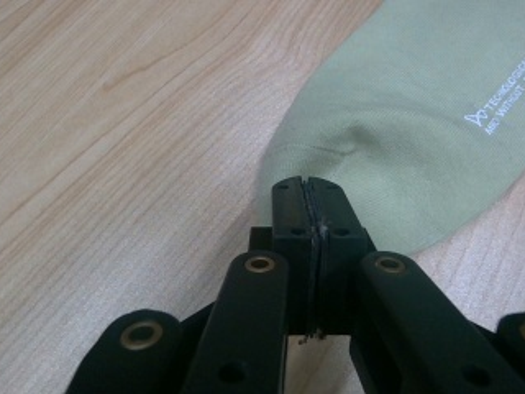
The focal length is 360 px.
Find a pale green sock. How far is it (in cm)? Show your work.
Pixel: (424, 112)
Edges: (343, 45), (522, 168)
Apparent size = sqrt((522 - 343)**2 + (168 - 45)**2) = 217 px
True size ~ 7.7 cm
Depth = focal length * true size / apparent size = 360 * 7.7 / 217 = 12.8 cm
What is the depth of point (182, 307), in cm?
10.6
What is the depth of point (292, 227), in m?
0.079
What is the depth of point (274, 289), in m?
0.064
